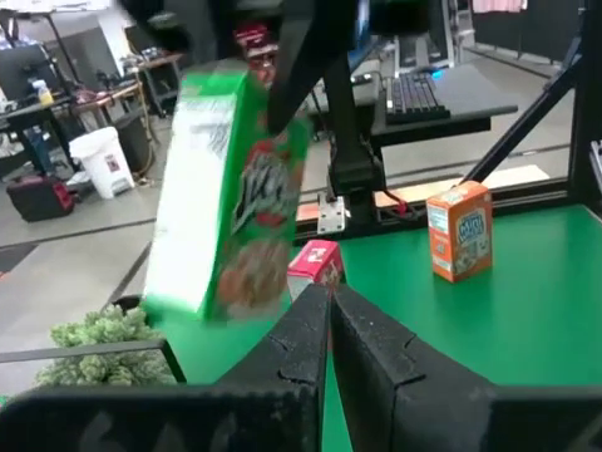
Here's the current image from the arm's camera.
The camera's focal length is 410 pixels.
**How far does the camera sit from point 559,283 (centimetres)?**
53.1

**How far does the camera sit from point 9,55 (centimetres)?**
368.1

**How far does the camera sit from point 483,45 (centimetres)?**
536.3

**How far does the camera sit from point 235,57 (centimetres)?**
24.2

**How far does the camera sit from point 291,230 (centimetres)?**
22.7

